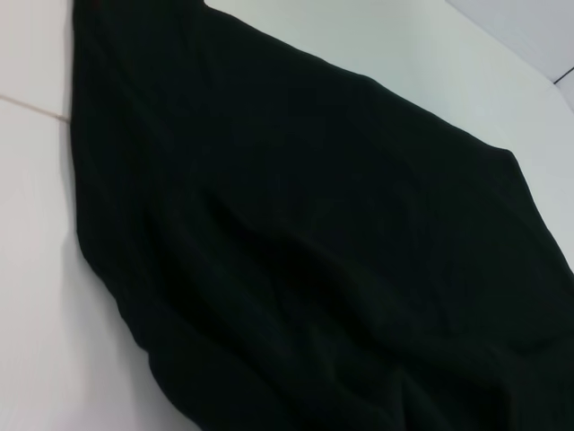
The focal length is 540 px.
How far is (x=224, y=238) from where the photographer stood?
30.4 centimetres

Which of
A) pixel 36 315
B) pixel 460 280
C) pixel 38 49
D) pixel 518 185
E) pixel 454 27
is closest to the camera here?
pixel 36 315

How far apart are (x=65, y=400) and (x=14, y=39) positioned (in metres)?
0.196

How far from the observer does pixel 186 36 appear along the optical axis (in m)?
0.391

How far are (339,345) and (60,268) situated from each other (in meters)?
0.155

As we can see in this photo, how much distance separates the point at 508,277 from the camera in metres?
0.491

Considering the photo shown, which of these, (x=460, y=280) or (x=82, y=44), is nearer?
(x=82, y=44)

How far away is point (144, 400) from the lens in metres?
0.230

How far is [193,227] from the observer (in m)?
0.295

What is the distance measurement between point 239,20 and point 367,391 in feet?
1.014

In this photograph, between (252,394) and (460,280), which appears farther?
(460,280)

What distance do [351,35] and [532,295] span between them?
31.7 cm

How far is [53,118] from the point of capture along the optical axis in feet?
0.934

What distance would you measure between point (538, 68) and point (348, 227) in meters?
0.833

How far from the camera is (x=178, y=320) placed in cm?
25.6

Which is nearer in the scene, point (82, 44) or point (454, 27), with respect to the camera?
point (82, 44)

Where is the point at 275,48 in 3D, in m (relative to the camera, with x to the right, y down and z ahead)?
(-0.004, -0.144, 0.462)

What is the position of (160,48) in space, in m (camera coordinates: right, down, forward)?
(-0.080, -0.114, 0.366)

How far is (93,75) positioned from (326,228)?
172mm

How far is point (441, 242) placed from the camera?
0.452 meters

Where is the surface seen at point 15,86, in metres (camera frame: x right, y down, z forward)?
(-0.134, -0.067, 0.280)

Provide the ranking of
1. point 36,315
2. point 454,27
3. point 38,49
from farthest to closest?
point 454,27
point 38,49
point 36,315

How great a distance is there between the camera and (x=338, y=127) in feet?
1.488
